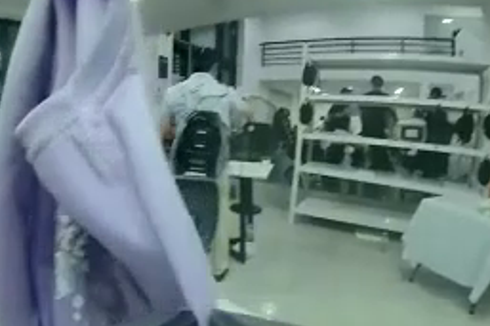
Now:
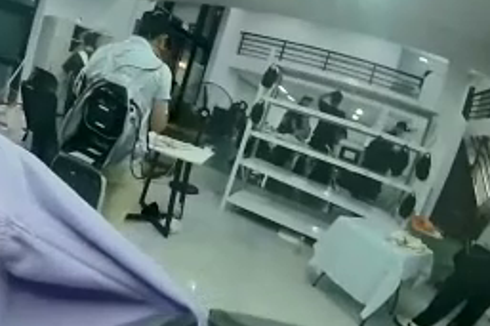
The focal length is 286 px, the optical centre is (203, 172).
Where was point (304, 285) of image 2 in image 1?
[399, 282]
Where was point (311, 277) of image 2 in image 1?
[406, 272]
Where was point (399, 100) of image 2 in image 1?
[446, 62]
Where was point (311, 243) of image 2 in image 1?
[397, 236]
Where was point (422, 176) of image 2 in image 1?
out of view
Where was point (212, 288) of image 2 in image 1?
[302, 307]
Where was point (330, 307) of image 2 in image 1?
[432, 300]
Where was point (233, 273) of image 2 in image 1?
[324, 285]
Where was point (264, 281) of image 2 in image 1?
[358, 286]
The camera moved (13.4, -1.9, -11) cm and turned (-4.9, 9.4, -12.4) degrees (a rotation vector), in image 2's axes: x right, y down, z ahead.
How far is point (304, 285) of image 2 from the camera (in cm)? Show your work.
Match in image 1: (399, 282)
Lens distortion: too large to triangulate
Depth ≈ 225.5 cm
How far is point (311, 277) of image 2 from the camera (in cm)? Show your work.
Match in image 1: (406, 272)
Lens distortion: too large to triangulate
Depth ≈ 240.5 cm
